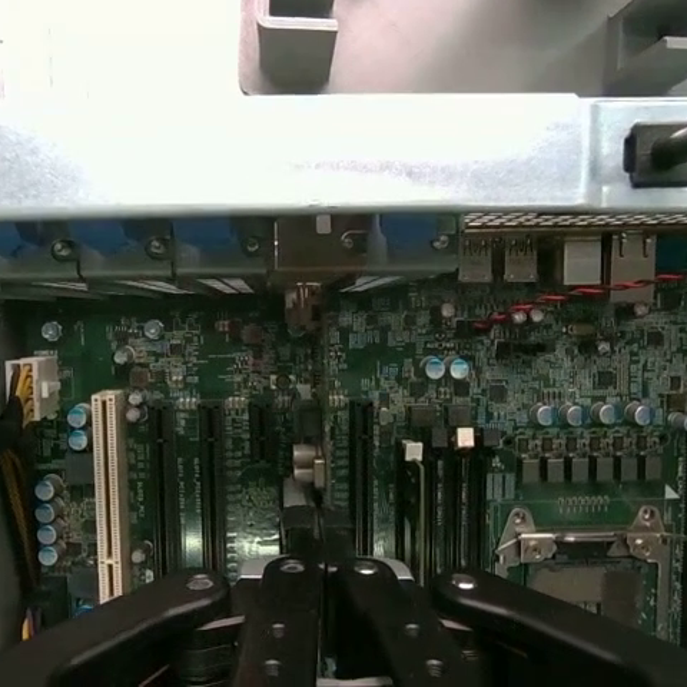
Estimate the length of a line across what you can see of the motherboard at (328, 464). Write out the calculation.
Real span ≈ 27.5 cm
Endpoints: (37, 475), (685, 452)
Apparent span = √((685 - 37)² + (475 - 452)²) = 648 px
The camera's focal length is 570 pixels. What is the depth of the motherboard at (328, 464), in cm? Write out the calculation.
Depth = focal length × real span / apparent span = 570 × 27.5 / 648 = 24.2 cm
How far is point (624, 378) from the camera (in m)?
0.237
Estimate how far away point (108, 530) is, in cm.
22.2
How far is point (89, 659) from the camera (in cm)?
7.9
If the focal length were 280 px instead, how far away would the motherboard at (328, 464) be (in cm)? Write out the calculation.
Depth = focal length × real span / apparent span = 280 × 27.5 / 648 = 11.9 cm
